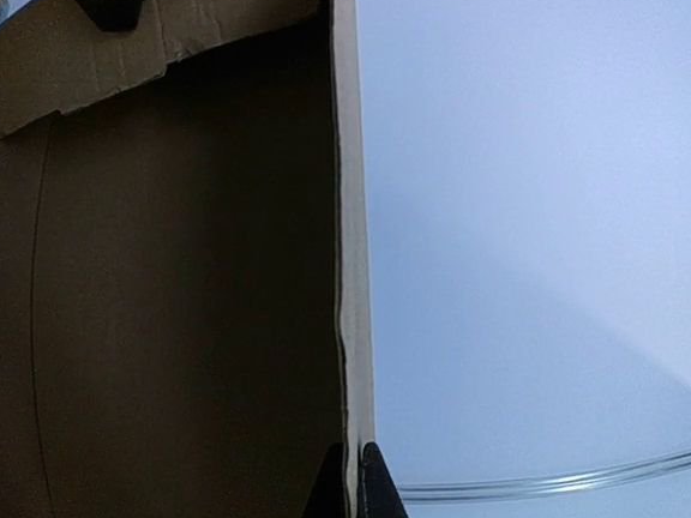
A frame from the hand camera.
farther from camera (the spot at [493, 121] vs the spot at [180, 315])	the spot at [493, 121]
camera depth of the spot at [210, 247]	15.6 cm
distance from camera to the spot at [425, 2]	55.6 cm
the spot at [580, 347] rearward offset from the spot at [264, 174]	45.5 cm
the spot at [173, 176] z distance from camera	16.2 cm
